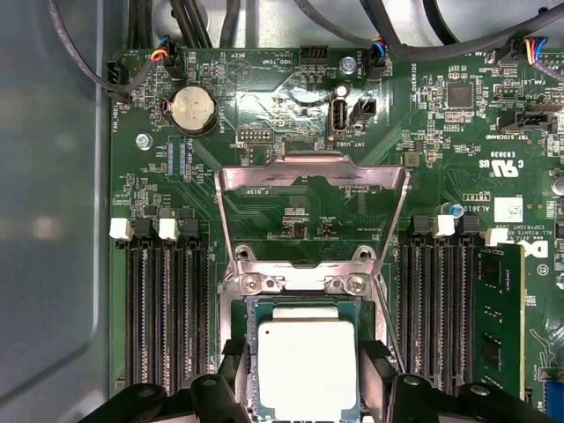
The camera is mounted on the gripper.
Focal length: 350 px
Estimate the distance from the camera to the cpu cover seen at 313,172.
16.0 cm
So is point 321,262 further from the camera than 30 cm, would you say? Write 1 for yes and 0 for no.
0
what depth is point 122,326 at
15.9 cm
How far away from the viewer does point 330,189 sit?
16.0 cm
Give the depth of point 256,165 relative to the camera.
16.1 cm
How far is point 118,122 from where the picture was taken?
16.2 cm
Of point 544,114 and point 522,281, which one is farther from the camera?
Point 544,114
